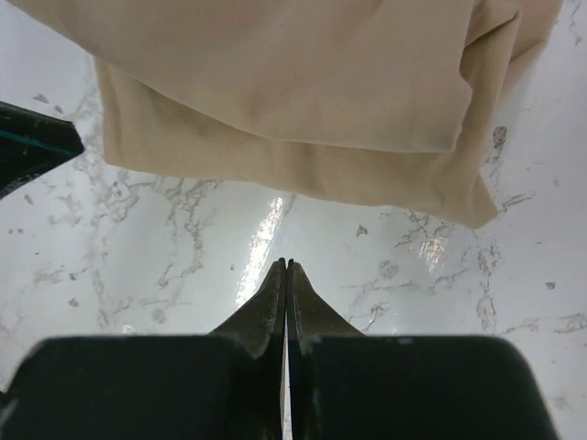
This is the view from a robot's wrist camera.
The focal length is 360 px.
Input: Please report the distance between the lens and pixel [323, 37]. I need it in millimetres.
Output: approx. 158 mm
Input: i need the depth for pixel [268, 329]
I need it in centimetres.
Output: approx. 8.2 cm
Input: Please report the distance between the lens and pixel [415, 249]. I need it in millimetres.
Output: approx. 238 mm
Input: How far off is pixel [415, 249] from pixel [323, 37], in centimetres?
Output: approx. 14.5 cm
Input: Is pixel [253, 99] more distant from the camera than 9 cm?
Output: yes
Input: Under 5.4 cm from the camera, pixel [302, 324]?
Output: no
